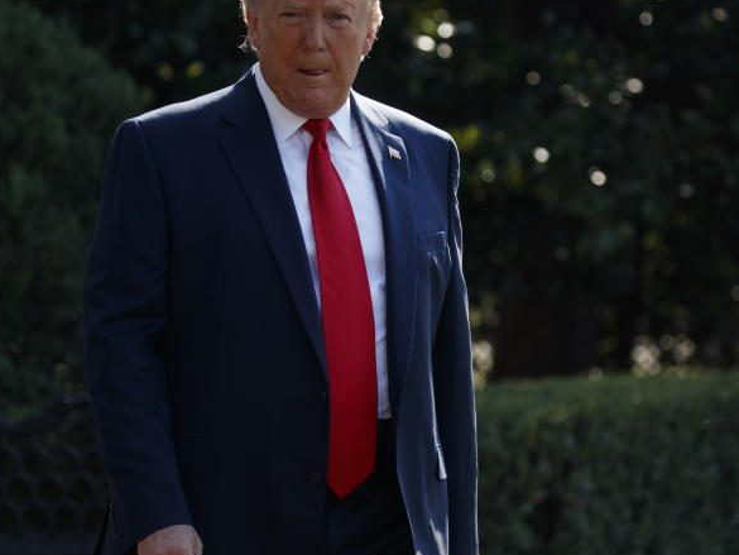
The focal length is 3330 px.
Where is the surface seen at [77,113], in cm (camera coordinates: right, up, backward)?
(-127, 72, -1449)

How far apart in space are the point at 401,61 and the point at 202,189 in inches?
516

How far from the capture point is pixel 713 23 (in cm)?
1880

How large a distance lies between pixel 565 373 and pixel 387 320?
51.9 ft

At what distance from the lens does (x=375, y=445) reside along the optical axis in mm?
6004

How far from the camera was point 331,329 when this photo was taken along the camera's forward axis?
5.85 metres

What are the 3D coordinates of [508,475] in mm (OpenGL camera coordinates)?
(539, -770, -12942)

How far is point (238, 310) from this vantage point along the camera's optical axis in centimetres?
577

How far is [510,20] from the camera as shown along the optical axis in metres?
20.4

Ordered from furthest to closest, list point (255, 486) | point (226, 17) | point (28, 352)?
1. point (226, 17)
2. point (28, 352)
3. point (255, 486)

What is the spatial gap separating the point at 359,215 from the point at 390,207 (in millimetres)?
60

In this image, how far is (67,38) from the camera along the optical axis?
48.9 feet

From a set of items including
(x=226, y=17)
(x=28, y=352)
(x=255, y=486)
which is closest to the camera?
(x=255, y=486)

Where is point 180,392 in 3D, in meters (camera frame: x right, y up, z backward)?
(-0.33, -0.20, -5.84)

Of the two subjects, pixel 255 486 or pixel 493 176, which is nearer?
pixel 255 486

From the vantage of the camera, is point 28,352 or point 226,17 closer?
point 28,352

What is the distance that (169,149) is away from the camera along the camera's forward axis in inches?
234

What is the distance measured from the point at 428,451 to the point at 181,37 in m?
11.6

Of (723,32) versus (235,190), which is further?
(723,32)

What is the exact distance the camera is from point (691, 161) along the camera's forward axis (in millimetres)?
18227

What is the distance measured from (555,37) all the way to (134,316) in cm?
1303

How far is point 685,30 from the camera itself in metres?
18.6

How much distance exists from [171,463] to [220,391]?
18 cm
